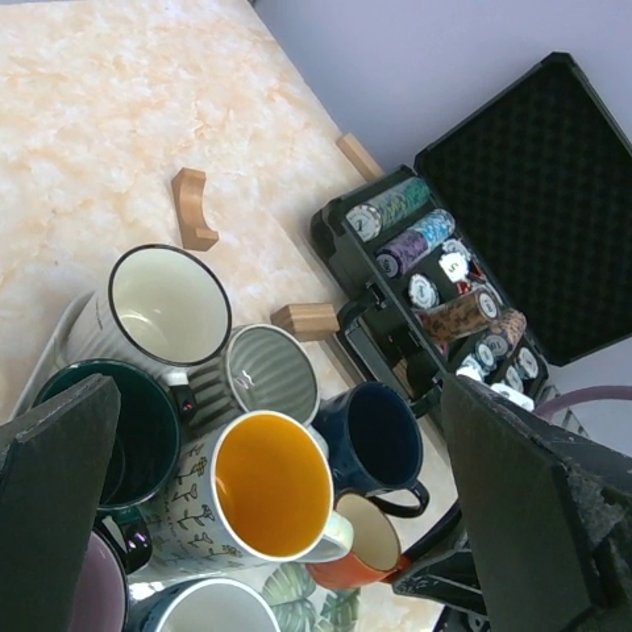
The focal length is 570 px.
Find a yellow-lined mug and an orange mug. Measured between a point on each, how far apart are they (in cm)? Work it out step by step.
Yellow-lined mug: pixel (242, 481), depth ≈ 38.8 cm
Orange mug: pixel (374, 560), depth ≈ 42.0 cm
Difference across the image ≈ 11.8 cm
Depth difference = 42.0 − 38.8 = 3.2 cm
Distance = √(difference across the image² + depth difference²) = √(11.8² + 3.2²) = 12.2 cm
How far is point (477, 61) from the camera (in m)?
0.70
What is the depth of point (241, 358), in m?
0.48
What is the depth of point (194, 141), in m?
0.60
